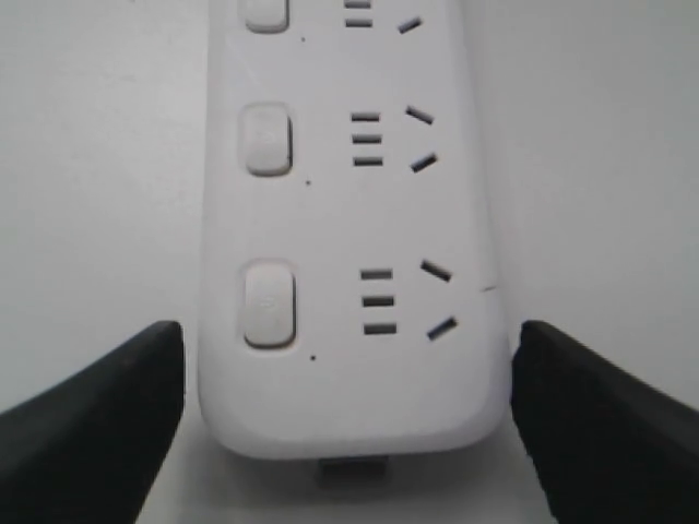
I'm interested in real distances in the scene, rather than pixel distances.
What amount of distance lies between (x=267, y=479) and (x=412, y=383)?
50 mm

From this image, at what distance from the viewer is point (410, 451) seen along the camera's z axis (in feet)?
0.380

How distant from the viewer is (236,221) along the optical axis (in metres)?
0.132

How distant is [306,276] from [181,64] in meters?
0.093

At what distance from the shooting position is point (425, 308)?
0.126m

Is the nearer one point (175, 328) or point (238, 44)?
point (175, 328)

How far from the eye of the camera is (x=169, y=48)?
0.584 feet

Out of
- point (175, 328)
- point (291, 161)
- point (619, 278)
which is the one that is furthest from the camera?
point (619, 278)

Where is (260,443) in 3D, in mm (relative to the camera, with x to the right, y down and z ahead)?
(-18, 43, 113)

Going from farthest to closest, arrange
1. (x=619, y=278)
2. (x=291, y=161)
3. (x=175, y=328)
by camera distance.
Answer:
(x=619, y=278)
(x=291, y=161)
(x=175, y=328)

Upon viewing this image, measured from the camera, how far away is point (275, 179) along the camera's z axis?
0.136 meters

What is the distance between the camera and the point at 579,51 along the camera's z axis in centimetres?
18.9

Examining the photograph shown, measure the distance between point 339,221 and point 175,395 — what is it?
0.177ft

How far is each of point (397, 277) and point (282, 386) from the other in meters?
0.036

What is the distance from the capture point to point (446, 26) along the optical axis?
156 millimetres

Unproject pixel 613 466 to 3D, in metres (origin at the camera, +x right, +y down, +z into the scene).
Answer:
(0.041, 0.035, 0.084)

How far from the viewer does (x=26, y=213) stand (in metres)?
0.157

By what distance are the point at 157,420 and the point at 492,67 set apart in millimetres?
150

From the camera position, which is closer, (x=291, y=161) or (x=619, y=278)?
(x=291, y=161)

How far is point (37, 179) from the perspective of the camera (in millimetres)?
161

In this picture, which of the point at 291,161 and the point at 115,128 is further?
the point at 115,128

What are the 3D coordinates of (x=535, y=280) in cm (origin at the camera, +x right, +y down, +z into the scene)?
(5.6, 1.3, 16.1)

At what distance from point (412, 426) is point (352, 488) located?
35 millimetres
